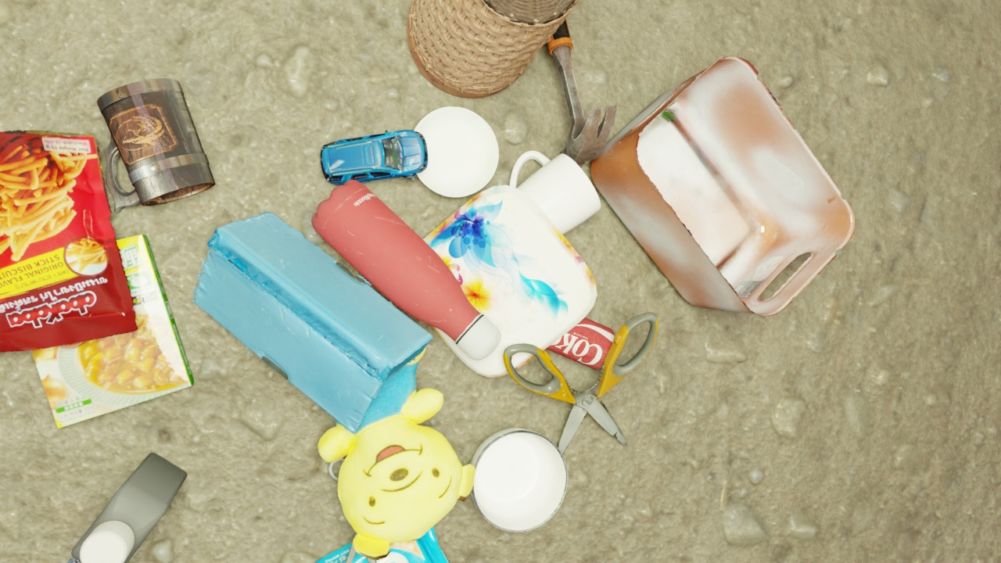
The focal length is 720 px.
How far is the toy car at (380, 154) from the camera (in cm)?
79.0
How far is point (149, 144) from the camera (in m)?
0.692
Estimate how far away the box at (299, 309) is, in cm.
74.9
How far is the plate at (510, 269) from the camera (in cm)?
81.1
